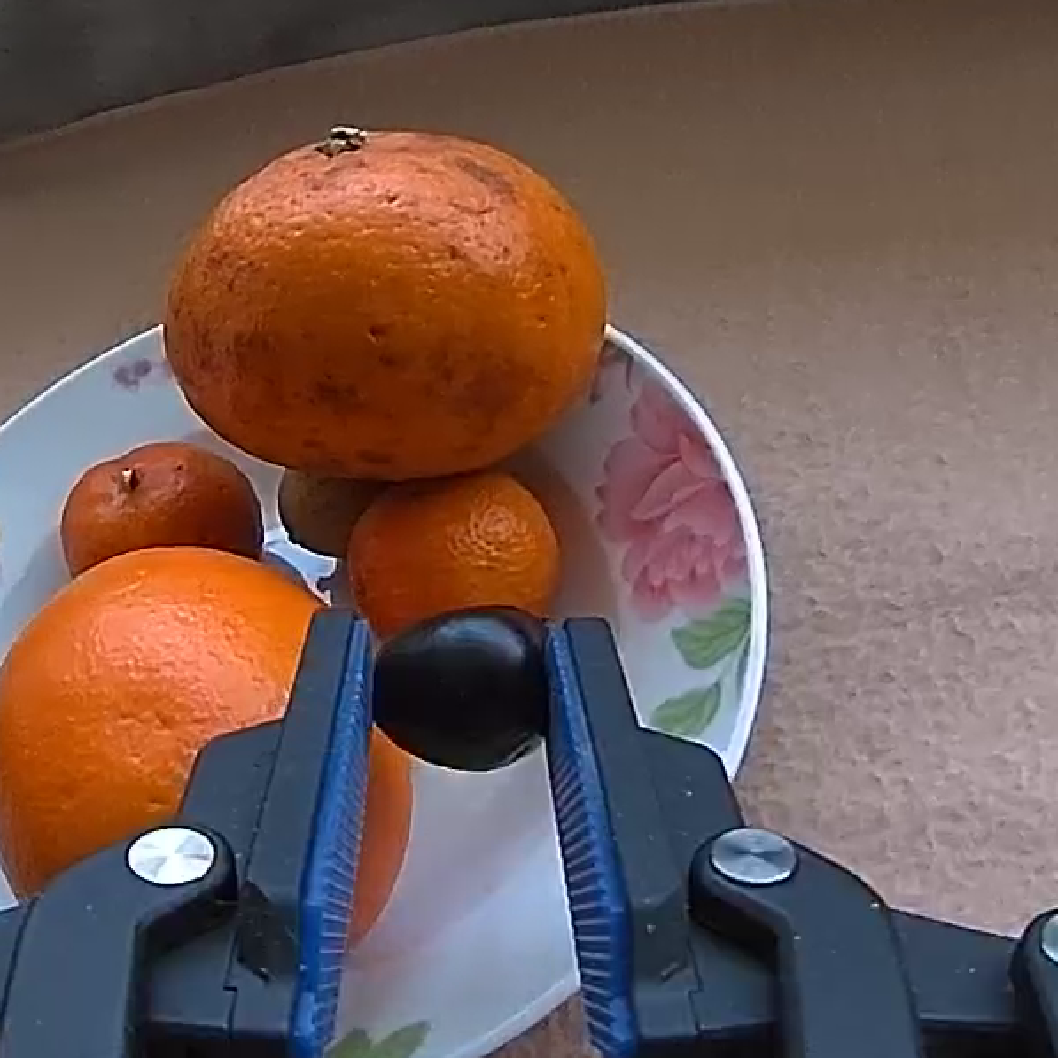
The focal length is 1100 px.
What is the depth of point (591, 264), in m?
0.179
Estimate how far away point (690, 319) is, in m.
0.244
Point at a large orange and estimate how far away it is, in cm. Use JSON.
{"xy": [394, 303], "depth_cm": 15.8}
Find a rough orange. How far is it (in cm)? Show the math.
Pixel: (452, 543)
Opposite edges: (346, 565), (557, 538)
Apparent size = sqrt((557 - 346)^2 + (565 - 538)^2) = 213 px
Real size: about 3.6 cm
Distance from the camera = focal length * real size / apparent size = 1100 * 3.6 / 213 = 18.6 cm
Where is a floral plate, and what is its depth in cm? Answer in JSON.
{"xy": [461, 968], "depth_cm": 13.6}
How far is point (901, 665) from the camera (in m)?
0.170
